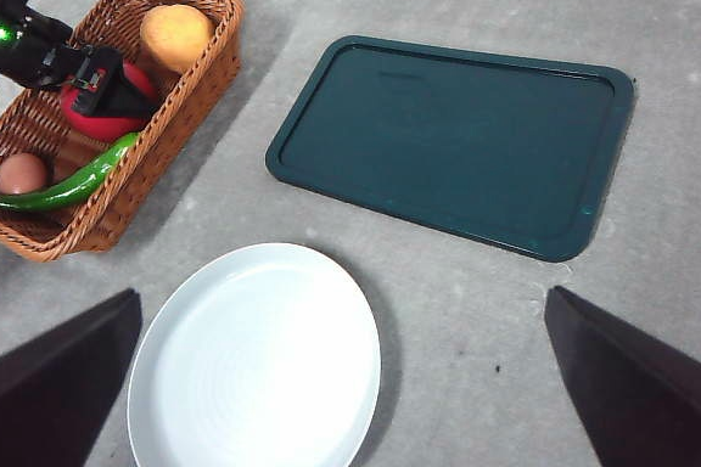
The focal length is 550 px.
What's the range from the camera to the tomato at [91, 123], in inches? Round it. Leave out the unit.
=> 20
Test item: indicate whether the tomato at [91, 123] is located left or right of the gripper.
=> left
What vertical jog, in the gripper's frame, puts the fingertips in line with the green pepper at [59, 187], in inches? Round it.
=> down 5
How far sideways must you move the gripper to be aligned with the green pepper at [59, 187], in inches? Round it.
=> left 10
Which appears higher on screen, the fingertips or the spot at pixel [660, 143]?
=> the spot at pixel [660, 143]
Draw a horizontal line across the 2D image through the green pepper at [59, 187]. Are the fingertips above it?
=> no
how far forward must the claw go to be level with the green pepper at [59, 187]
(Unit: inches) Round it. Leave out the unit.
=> 14
